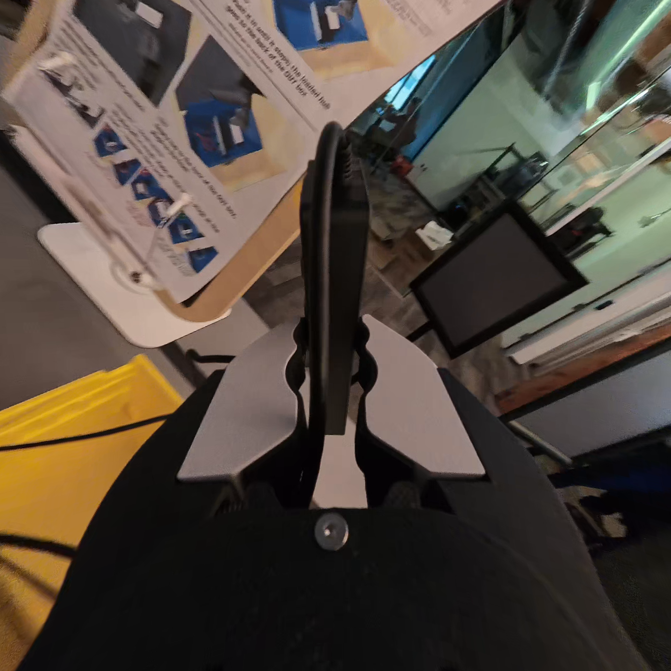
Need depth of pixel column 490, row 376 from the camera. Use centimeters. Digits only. 298.3
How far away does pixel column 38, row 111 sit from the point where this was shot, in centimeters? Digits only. 28.1
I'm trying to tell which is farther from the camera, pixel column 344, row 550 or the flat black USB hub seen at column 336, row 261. flat black USB hub seen at column 336, row 261
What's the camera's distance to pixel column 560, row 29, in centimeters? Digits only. 420.3
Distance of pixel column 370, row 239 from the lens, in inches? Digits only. 120.7
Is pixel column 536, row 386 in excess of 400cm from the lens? No.
